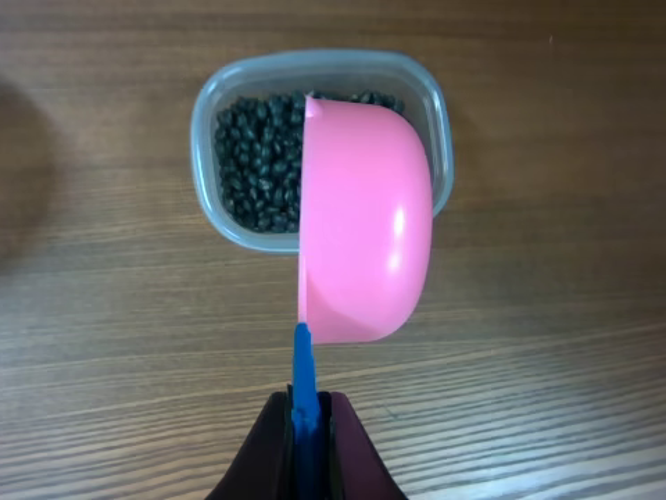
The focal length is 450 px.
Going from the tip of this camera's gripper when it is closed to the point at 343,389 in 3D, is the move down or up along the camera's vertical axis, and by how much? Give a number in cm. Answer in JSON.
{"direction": "down", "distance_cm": 7.4}

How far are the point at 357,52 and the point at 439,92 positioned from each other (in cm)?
5.7

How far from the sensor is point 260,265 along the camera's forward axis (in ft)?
1.11

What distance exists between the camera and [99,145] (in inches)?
12.34

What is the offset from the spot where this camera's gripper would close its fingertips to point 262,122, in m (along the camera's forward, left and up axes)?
(0.201, 0.041, 0.119)

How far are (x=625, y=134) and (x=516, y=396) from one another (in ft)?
0.82

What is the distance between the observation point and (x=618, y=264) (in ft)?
1.32

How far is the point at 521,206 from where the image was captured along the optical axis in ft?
1.26

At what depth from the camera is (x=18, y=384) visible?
0.985ft

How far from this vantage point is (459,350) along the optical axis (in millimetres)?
372

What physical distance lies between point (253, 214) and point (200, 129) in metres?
0.06

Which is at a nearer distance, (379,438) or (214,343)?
(214,343)

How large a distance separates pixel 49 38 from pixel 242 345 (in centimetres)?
26.1

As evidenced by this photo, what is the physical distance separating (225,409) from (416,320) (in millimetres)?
163

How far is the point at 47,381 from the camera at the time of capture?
30.4 centimetres

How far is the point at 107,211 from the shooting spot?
1.031 ft

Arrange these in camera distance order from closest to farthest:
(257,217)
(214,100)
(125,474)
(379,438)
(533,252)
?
(214,100), (257,217), (125,474), (379,438), (533,252)

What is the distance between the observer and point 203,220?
1.078 feet

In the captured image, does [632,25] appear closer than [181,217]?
No

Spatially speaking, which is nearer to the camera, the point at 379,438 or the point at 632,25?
the point at 379,438

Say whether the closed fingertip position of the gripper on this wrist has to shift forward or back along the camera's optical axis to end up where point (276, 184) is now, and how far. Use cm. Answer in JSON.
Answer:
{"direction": "forward", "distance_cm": 19.4}

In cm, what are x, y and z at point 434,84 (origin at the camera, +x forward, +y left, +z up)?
(28.6, -6.4, 10.4)

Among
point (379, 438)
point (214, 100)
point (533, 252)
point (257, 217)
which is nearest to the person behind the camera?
point (214, 100)

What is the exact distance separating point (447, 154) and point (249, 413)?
23.2 cm

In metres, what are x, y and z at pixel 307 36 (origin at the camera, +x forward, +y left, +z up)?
(0.347, 0.020, 0.166)

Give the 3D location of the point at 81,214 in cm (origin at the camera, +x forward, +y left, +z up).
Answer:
(31.0, 18.0, 2.5)

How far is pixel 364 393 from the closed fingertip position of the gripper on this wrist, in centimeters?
27.2
